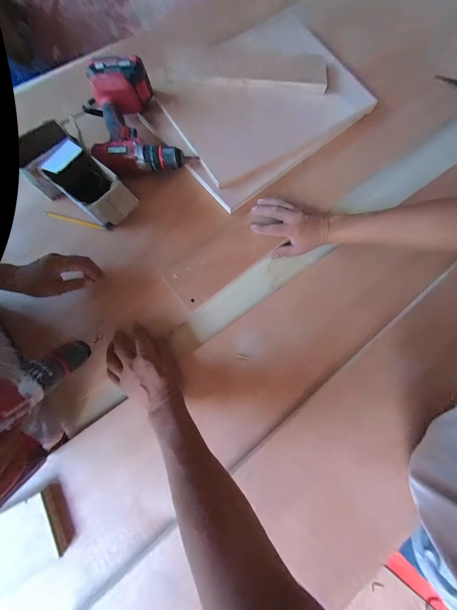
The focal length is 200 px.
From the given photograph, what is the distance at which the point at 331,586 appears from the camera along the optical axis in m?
0.33

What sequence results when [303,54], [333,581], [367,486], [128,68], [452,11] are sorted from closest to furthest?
[333,581]
[367,486]
[128,68]
[303,54]
[452,11]

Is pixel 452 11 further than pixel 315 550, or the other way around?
pixel 452 11

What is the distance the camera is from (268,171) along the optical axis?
486mm

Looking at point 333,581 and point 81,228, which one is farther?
point 81,228

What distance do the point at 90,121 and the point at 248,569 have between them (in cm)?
90.0

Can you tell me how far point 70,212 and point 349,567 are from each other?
860 mm

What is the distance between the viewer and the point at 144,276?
0.43 m

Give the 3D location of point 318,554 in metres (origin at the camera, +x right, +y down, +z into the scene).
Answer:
(0.151, 0.418, 0.343)

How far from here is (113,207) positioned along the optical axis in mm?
392

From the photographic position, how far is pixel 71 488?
1.165ft

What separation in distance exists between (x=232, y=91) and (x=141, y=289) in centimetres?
53.7

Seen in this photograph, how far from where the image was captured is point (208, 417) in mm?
387

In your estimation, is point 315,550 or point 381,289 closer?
point 315,550

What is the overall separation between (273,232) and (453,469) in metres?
0.43

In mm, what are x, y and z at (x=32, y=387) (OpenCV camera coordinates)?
(-238, 100, 248)

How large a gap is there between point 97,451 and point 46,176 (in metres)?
0.52

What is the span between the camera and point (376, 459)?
1.309 ft

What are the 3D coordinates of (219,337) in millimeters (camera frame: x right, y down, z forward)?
(-17, 67, 418)

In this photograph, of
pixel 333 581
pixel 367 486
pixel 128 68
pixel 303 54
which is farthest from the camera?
pixel 303 54

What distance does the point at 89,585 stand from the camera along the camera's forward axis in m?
0.32

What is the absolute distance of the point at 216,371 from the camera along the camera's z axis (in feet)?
1.33

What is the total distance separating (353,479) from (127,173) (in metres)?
0.79
